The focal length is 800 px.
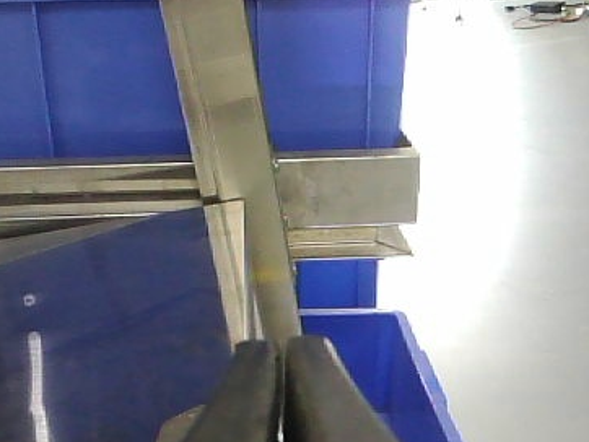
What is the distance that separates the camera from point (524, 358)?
1742mm

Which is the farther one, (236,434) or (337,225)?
(337,225)

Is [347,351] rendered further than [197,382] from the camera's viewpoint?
Yes

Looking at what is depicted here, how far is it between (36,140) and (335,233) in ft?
0.94

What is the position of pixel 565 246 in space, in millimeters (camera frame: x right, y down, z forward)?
(715, 67, 2152)

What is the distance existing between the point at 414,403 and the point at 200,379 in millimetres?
759

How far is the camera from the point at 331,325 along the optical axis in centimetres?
126.1

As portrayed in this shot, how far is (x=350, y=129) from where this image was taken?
0.74m

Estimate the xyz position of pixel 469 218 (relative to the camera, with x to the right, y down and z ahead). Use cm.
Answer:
(51.3, -0.6, 237.8)

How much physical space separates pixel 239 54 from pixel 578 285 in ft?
5.17

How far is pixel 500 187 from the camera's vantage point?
2.54 m

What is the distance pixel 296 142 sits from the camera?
744 mm

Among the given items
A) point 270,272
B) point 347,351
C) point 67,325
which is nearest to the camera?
point 67,325

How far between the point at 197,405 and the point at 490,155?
2.49 m

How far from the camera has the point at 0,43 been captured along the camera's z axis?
2.245ft

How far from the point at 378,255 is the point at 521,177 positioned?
1.91 metres

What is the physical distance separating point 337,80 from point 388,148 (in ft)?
0.25

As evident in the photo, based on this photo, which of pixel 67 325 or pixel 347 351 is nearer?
pixel 67 325

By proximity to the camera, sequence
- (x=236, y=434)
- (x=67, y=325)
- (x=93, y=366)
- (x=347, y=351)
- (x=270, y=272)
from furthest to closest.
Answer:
(x=347, y=351) → (x=270, y=272) → (x=67, y=325) → (x=93, y=366) → (x=236, y=434)

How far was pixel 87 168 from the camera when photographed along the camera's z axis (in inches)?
27.10

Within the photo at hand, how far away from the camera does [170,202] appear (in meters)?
0.69

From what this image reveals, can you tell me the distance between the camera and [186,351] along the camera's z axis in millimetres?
456

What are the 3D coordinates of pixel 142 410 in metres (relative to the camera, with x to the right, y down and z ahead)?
(-0.077, 0.097, 0.412)
